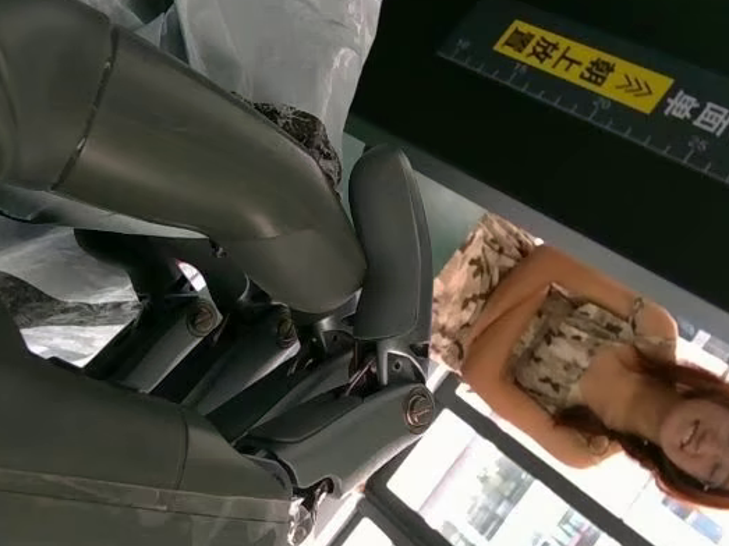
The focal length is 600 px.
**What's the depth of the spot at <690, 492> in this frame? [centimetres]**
From the viewpoint of this photo, the spot at <690, 492> is 88.1 centimeters away.

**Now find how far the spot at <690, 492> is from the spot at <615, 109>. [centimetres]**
The estimated distance from the spot at <690, 492> to the spot at <615, 109> is 82.1 centimeters.

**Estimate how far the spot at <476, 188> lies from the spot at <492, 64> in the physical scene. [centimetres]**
Straight-line distance, the spot at <492, 64> to the spot at <476, 188>: 6.7 centimeters.

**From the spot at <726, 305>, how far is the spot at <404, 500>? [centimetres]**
Measured in 3D, the distance from the spot at <726, 305> to the spot at <404, 500> is 297.5 centimeters.

